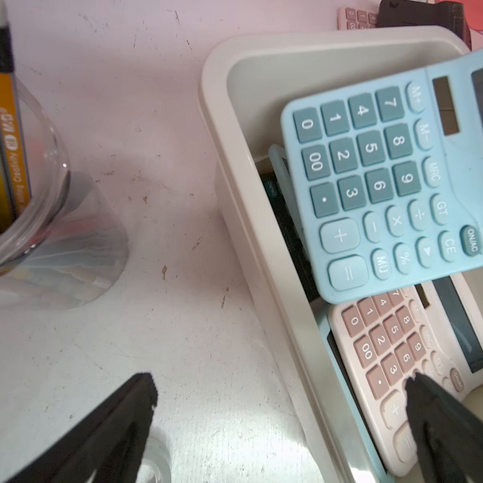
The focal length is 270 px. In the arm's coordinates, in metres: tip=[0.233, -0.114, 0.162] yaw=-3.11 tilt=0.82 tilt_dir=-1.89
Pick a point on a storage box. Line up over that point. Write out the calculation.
Storage box: pixel (213, 104)
Where the gripper would land: (215, 351)
Error right in the picture ≈ -0.028 m
Error up in the picture ≈ 0.112 m
Picture right, in the arm's axes = (cos(yaw), sin(yaw)) = (cos(-3.11), sin(-3.11)) = (-1.000, -0.032)
Picture up, in the arm's axes = (-sin(yaw), cos(yaw)) = (0.032, -1.000)
Move = error right × picture right + error up × picture up = -0.028 × (-1.000, -0.032) + 0.112 × (0.032, -1.000) = (0.032, -0.111) m
Target = tip + move = (0.233, -0.114) + (0.032, -0.111) = (0.265, -0.225) m
Length of the move = √(0.032² + (-0.111)²) = 0.116 m
Already lined up (within 0.02 m)? 0.116 ≥ 0.02, so no
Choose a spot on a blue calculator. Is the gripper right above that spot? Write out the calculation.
Blue calculator: pixel (412, 167)
Where the gripper would land: (215, 351)
Error right in the picture ≈ 0.092 m
Error up in the picture ≈ 0.107 m
Picture right, in the arm's axes = (cos(yaw), sin(yaw)) = (cos(-3.11), sin(-3.11)) = (-1.000, -0.032)
Picture up, in the arm's axes = (-sin(yaw), cos(yaw)) = (0.032, -1.000)
Move = error right × picture right + error up × picture up = 0.092 × (-1.000, -0.032) + 0.107 × (0.032, -1.000) = (-0.089, -0.110) m
Target = tip + move = (0.233, -0.114) + (-0.089, -0.110) = (0.144, -0.224) m
Length of the move = √((-0.089)² + (-0.110)²) = 0.141 m
Lined up (within 0.02 m)? 0.141 ≥ 0.02, so no
